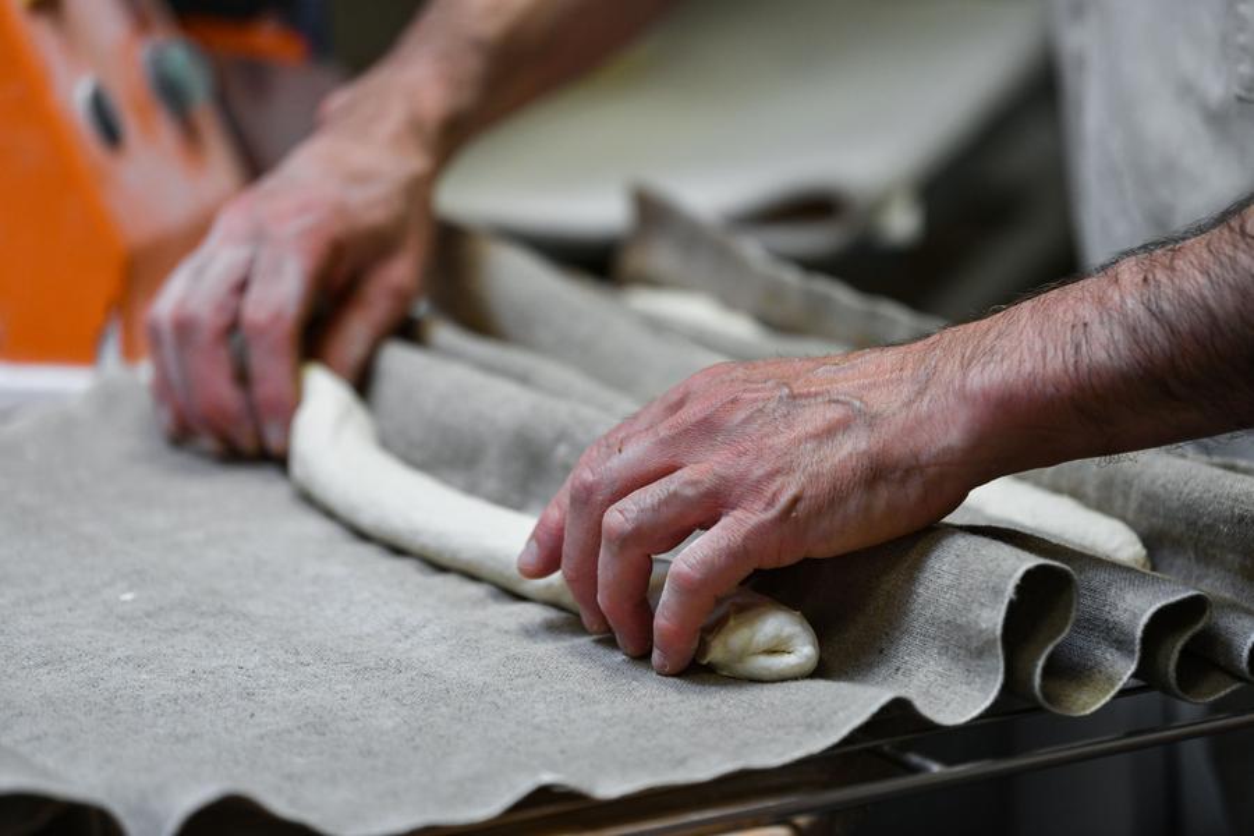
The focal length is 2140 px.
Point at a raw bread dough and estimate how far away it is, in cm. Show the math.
Pixel: (493, 531)
Endpoints: (293, 439), (807, 673)
Span in the image = sqrt((807 - 293)**2 + (673 - 439)**2) = 565 px
Real span ~ 23.0 cm
Depth = focal length * real span / span in the image = 2140 * 23.0 / 565 = 87.1 cm
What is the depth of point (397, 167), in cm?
115.6
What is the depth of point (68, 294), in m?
1.17
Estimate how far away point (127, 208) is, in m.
1.17
